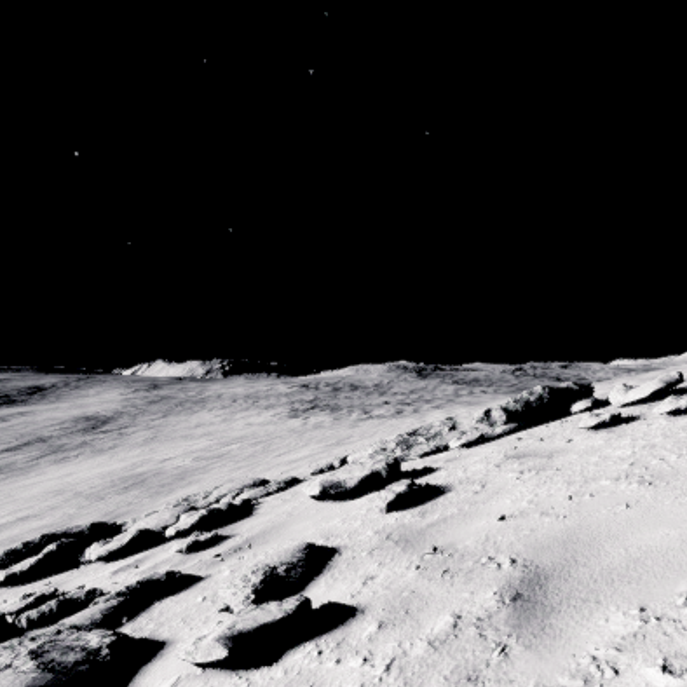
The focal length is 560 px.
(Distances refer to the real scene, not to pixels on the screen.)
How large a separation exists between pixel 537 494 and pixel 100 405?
7468 centimetres

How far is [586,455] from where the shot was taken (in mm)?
4803

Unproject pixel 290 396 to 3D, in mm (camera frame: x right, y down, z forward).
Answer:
(-5783, 6603, 65603)

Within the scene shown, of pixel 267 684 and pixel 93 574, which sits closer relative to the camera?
pixel 267 684

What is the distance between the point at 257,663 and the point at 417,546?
1441 mm

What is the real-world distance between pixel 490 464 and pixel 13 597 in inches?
251

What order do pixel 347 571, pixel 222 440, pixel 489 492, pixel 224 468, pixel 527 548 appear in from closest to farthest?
pixel 527 548, pixel 347 571, pixel 489 492, pixel 224 468, pixel 222 440

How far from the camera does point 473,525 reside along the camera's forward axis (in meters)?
3.95

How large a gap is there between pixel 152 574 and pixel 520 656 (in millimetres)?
4133

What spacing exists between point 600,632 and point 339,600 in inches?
70.6

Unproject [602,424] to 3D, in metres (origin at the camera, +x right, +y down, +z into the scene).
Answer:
(3.11, 1.00, 6.28)

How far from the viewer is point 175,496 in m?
14.2

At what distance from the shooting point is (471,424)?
8578mm

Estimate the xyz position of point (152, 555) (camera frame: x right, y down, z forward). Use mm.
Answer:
(-2415, 2782, 7364)

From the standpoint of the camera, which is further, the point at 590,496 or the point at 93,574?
the point at 93,574

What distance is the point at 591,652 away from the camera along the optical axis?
74.7 inches

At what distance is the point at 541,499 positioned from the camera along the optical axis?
399 centimetres

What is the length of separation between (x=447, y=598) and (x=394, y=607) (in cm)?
32

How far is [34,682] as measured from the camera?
10.5 feet

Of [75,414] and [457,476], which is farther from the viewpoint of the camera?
[75,414]

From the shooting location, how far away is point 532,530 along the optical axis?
11.2 feet

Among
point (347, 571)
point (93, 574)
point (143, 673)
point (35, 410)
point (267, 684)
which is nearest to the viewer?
point (267, 684)

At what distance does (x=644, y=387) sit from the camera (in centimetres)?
681
